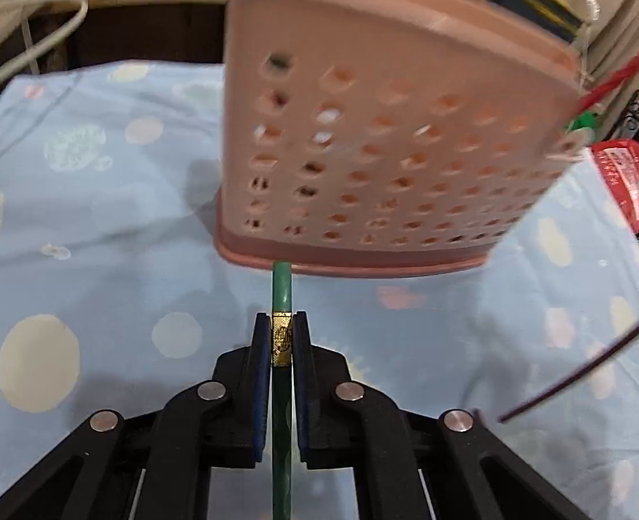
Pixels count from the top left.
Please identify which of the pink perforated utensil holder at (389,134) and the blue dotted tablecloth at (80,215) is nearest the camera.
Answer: the pink perforated utensil holder
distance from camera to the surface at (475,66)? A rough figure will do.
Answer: 9 cm
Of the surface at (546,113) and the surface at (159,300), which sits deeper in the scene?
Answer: the surface at (159,300)
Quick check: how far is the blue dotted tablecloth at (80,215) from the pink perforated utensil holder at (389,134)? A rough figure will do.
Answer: 18 cm
